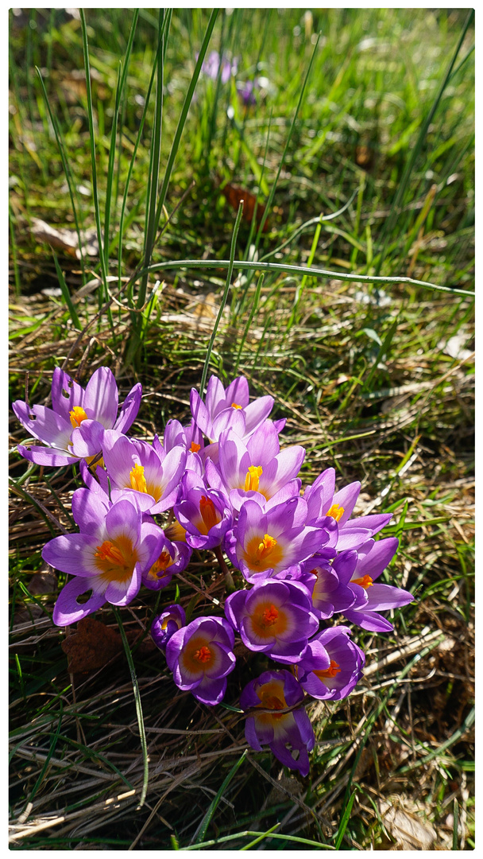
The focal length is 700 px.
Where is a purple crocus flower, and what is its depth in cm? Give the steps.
Position in the image: (102, 554)
Opposite edges: (64, 624), (129, 499)
Span in the image = √((129 - 64)² + (624 - 499)²) = 141 px
True span ≈ 5.6 cm
Depth = focal length × true span / span in the image = 700 × 5.6 / 141 = 27.8 cm
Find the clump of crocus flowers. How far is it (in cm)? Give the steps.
Position in the image: (233, 525)
Opposite edges: (54, 387), (356, 679)
Span in the image = √((356 - 54)² + (679 - 387)²) = 420 px
True span ≈ 17.2 cm
Depth = focal length × true span / span in the image = 700 × 17.2 / 420 = 28.7 cm
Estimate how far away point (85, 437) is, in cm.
29.8
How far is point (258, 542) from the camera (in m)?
0.284
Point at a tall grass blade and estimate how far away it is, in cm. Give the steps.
Position in the image: (222, 300)
Opposite edges: (202, 396), (241, 202)
Span in the image = √((241 - 202)² + (396 - 202)²) = 198 px
True span ≈ 8.6 cm
Depth = focal length × true span / span in the image = 700 × 8.6 / 198 = 30.4 cm
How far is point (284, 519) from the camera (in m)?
0.280
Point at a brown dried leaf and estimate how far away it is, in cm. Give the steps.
Position in the image: (66, 239)
Opposite edges: (32, 228), (98, 248)
Span in the image = √((98 - 32)² + (248 - 228)²) = 69 px
True span ≈ 4.5 cm
Depth = focal length × true span / span in the image = 700 × 4.5 / 69 = 45.7 cm
